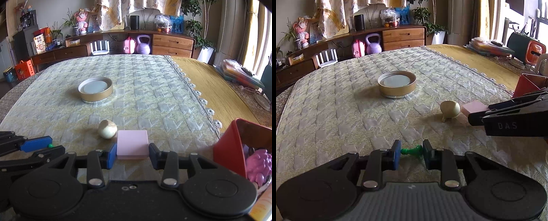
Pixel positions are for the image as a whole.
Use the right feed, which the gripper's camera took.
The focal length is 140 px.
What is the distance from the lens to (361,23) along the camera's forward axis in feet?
4.459

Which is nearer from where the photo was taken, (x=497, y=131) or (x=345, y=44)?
(x=497, y=131)

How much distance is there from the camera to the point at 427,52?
49.0 centimetres

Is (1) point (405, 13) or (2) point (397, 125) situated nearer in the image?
(2) point (397, 125)

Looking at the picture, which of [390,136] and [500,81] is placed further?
[500,81]

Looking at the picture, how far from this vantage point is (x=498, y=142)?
0.169m

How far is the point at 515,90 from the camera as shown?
0.238 m

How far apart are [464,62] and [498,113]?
14.21 inches

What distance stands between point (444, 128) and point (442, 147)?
34mm

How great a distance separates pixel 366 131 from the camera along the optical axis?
19.2 centimetres

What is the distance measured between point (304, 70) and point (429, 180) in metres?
1.714

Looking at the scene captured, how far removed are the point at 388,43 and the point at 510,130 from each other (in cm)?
154.9

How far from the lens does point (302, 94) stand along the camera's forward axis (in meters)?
0.279

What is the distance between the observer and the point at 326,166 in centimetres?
6.8

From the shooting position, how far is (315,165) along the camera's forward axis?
14.1cm

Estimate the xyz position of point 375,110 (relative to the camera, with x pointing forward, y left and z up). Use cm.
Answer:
(23.0, 6.1, 0.1)

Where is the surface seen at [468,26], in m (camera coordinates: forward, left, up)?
(1.423, -0.713, 1.064)
